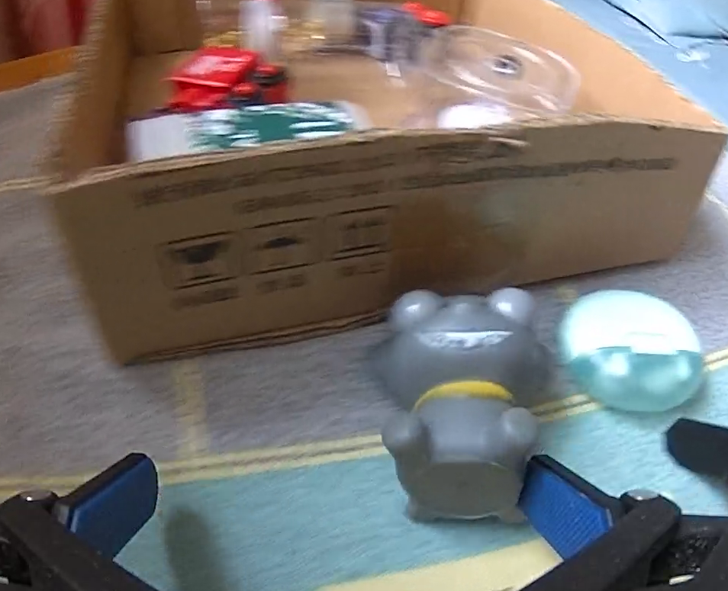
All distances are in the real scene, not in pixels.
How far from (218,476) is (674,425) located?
0.153m

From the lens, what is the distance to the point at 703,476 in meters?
0.174

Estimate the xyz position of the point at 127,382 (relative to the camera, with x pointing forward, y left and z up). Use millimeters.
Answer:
(180, 80, -29)

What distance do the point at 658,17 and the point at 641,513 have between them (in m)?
1.153

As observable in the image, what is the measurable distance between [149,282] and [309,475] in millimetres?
75

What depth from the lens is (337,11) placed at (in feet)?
1.050

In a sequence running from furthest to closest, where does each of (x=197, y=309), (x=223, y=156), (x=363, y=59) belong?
(x=363, y=59)
(x=197, y=309)
(x=223, y=156)

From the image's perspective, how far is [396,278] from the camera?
19.5 centimetres

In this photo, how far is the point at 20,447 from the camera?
158 mm

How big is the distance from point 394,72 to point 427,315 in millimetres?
216

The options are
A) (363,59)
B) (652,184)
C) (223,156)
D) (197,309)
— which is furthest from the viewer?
(363,59)

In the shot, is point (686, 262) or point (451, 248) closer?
point (451, 248)

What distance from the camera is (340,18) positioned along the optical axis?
322 millimetres

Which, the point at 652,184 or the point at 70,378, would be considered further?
the point at 652,184

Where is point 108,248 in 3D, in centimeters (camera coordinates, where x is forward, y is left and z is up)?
(14.5, 7.0, 1.4)

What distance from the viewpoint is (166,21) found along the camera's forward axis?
320 millimetres

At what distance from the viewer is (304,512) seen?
15.8 cm

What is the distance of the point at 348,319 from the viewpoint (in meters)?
0.202

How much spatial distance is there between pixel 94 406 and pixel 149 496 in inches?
2.35

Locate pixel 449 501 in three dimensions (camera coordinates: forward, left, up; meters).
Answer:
(0.140, -0.023, -0.053)

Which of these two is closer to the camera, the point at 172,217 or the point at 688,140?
the point at 172,217

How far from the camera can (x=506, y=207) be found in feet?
0.607

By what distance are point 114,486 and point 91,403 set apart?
0.075 m
